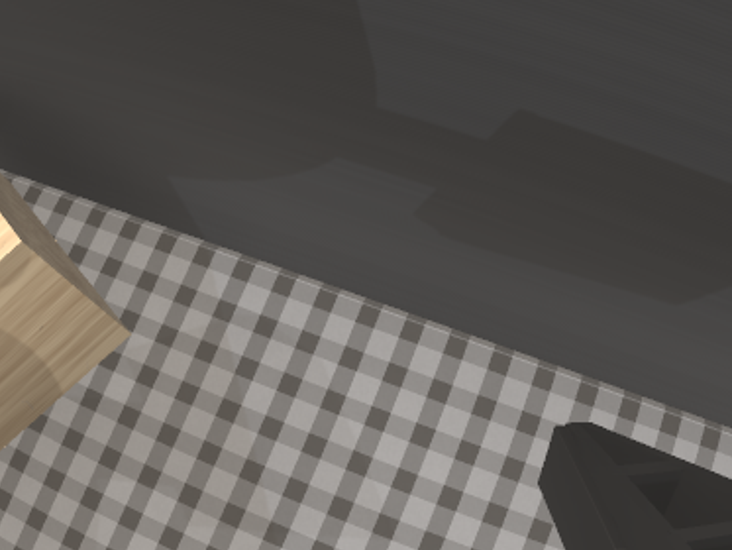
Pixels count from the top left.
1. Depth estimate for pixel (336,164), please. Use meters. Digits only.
0.106
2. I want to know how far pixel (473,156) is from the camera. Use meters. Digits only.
0.090
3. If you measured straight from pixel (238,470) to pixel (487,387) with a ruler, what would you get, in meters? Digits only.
0.052
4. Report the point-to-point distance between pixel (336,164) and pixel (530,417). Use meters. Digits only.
0.072
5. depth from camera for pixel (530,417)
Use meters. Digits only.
0.149
